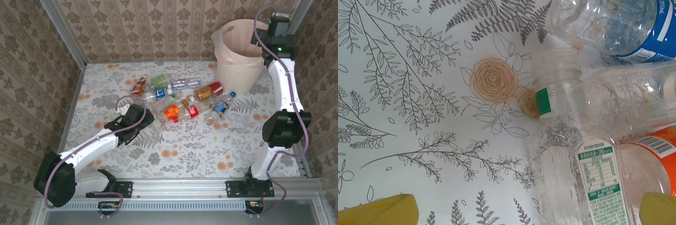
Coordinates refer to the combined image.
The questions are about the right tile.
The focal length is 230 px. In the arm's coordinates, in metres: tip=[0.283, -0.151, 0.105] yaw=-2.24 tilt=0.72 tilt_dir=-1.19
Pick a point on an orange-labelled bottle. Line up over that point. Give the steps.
Orange-labelled bottle: at (672, 162)
Where the gripper would land: (481, 182)
Error right in the image ≈ 0.133 m
Error up in the image ≈ 0.014 m
Image right, in the arm's axes = (cos(yaw), sin(yaw)) = (cos(-2.24), sin(-2.24)) = (-0.620, -0.784)
Image up, in the arm's axes = (-sin(yaw), cos(yaw)) = (0.784, -0.620)
Move = error right × image right + error up × image up = 0.133 × (-0.620, -0.784) + 0.014 × (0.784, -0.620) = (-0.071, -0.113) m
Goal = tip + move = (0.283, -0.151) + (-0.071, -0.113) = (0.212, -0.264) m
Length of the move = √((-0.071)² + (-0.113)²) = 0.133 m
Already lined up (within 0.02 m)? 0.133 ≥ 0.02, so no
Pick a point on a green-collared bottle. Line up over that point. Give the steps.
Green-collared bottle: at (591, 201)
Where the gripper would land: (481, 182)
Error right in the image ≈ 0.057 m
Error up in the image ≈ -0.009 m
Image right, in the arm's axes = (cos(yaw), sin(yaw)) = (cos(-2.24), sin(-2.24)) = (-0.620, -0.784)
Image up, in the arm's axes = (-sin(yaw), cos(yaw)) = (0.784, -0.620)
Move = error right × image right + error up × image up = 0.057 × (-0.620, -0.784) + (-0.009) × (0.784, -0.620) = (-0.042, -0.039) m
Goal = tip + move = (0.283, -0.151) + (-0.042, -0.039) = (0.241, -0.190) m
Length of the move = √((-0.042)² + (-0.039)²) = 0.057 m
Already lined up (within 0.02 m)? 0.057 ≥ 0.02, so no
